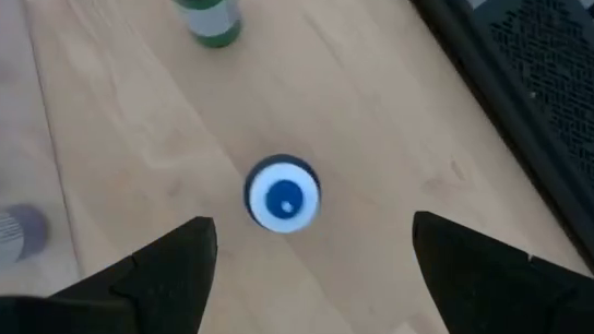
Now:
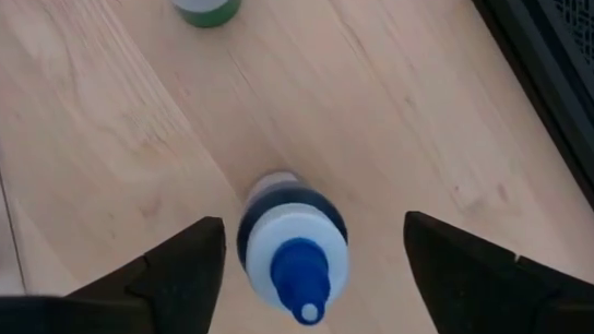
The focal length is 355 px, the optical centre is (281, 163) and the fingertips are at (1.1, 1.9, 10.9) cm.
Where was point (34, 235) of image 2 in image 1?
[83, 214]
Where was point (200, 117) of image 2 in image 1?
[211, 118]
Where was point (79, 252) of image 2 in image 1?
[118, 227]
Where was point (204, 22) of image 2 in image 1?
[213, 43]
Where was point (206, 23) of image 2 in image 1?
[215, 44]
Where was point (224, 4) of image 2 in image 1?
[228, 30]
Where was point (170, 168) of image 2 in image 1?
[189, 158]
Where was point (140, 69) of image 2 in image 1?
[164, 81]
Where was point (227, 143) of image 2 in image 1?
[233, 139]
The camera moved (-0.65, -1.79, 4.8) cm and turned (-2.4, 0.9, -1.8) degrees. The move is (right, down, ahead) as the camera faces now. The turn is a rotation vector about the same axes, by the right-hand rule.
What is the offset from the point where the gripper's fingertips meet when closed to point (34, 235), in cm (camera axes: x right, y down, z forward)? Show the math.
Same point in image 1: (83, 214)
Lens distortion: small
Without the rotation = (83, 214) rotated by (2.4, -0.9, 1.8) degrees = (75, 193)
Parallax in y = 193 − 235 = -42 px
Pixels from centre = 193 − 163 = 30 px
Depth = (focal length × move down − pixels from centre × move ahead) / parallax = (355 × (-1.79) − 30 × 4.8) / (-42) = (-635.45 − 144) / (-42) = -779.45 / (-42) = 18.6 cm
Right of the camera = (x − centre x) × depth / focal length = (34 − 281) × 18.6 / 355 = -12.9 cm
Down from the camera = (y − centre y) × depth / focal length = (235 − 163) × 18.6 / 355 = 3.8 cm
From the fingertips = (right, down, depth) − fingertips = (-12.9, 3.8, 18.6) − (1.1, 1.9, 10.9) = (-14.0, 1.9, 7.7) cm
Would the fingertips close on that exact spot? no
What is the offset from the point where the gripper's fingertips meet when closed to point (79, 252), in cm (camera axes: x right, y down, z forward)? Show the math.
Same point in image 1: (118, 227)
Lens distortion: small
Without the rotation = (118, 227) rotated by (2.4, -0.9, 1.8) degrees = (111, 207)
Parallax in y = 207 − 252 = -45 px
Pixels from centre = 207 − 163 = 44 px
Depth = (focal length × move down − pixels from centre × move ahead) / parallax = (355 × (-1.79) − 44 × 4.8) / (-45) = (-635.45 − 211.2) / (-45) = -846.65 / (-45) = 18.8 cm
Right of the camera = (x − centre x) × depth / focal length = (79 − 281) × 18.8 / 355 = -10.7 cm
Down from the camera = (y − centre y) × depth / focal length = (252 − 163) × 18.8 / 355 = 4.7 cm
From the fingertips = (right, down, depth) − fingertips = (-10.7, 4.7, 18.8) − (1.1, 1.9, 10.9) = (-11.8, 2.8, 7.9) cm
Would the fingertips close on that exact spot? no
